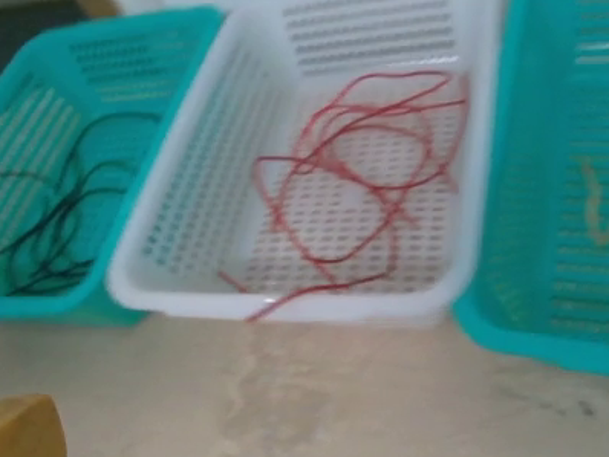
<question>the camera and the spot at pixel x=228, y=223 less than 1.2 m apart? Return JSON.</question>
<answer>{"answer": true}</answer>
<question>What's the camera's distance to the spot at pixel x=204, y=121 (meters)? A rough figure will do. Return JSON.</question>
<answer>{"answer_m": 0.54}</answer>
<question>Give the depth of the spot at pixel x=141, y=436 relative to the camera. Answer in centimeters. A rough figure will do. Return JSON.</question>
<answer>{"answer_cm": 49}</answer>
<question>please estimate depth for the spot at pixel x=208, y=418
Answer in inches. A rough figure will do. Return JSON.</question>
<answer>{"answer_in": 19}</answer>
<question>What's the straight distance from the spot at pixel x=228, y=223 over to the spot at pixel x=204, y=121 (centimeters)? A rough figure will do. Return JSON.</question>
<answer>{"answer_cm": 9}</answer>
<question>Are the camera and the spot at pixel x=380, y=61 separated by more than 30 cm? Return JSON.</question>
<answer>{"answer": true}</answer>
